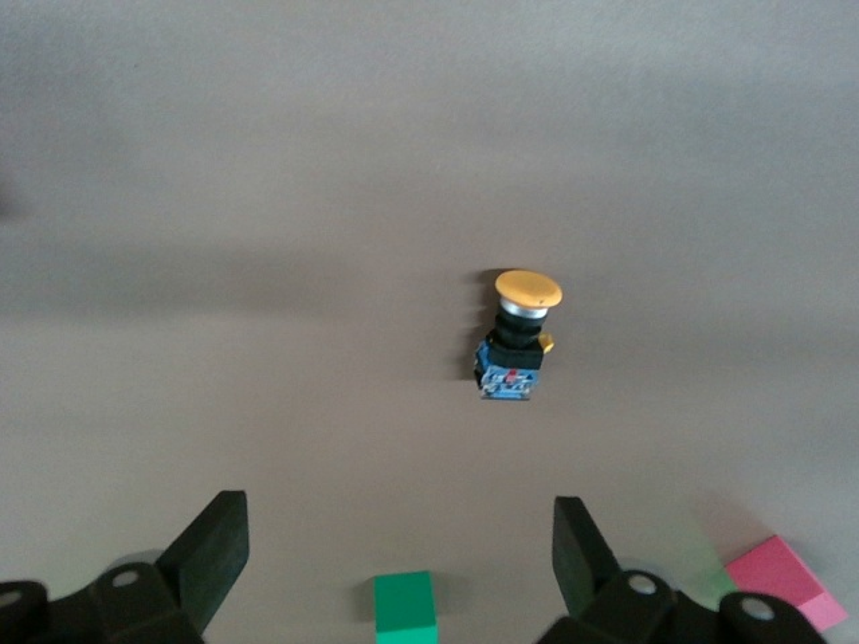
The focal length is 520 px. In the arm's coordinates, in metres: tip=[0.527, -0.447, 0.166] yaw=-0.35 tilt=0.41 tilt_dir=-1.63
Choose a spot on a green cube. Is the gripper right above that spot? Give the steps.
Green cube: at (404, 596)
Spot straight below the gripper: (379, 302)
Error right in the image ≈ 0.002 m
Error up in the image ≈ -0.260 m
Image right, in the arm's axes = (cos(yaw), sin(yaw)) = (cos(-0.35), sin(-0.35)) = (0.939, -0.343)
Image up, in the arm's axes = (-sin(yaw), cos(yaw)) = (0.343, 0.939)
Move = error right × image right + error up × image up = 0.002 × (0.939, -0.343) + (-0.260) × (0.343, 0.939) = (-0.087, -0.245) m
New position = tip + move = (0.527, -0.447) + (-0.087, -0.245) = (0.440, -0.692) m
Length of the move = √((-0.087)² + (-0.245)²) = 0.260 m
Lined up (within 0.02 m)? 0.260 ≥ 0.02, so no
